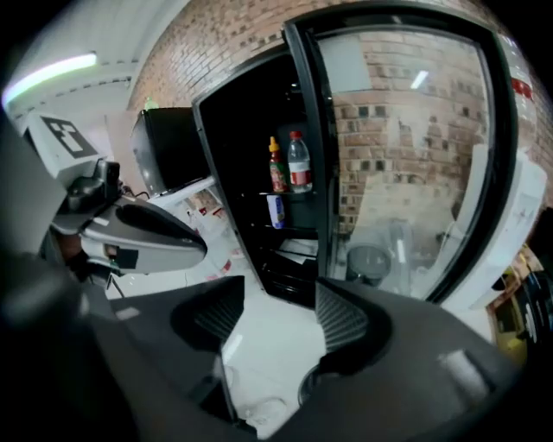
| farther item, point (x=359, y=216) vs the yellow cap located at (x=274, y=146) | Point (x=359, y=216) |
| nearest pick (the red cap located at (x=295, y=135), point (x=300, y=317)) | The red cap located at (x=295, y=135) |
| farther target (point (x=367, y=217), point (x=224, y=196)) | Point (x=367, y=217) |
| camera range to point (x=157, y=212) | 112 millimeters |
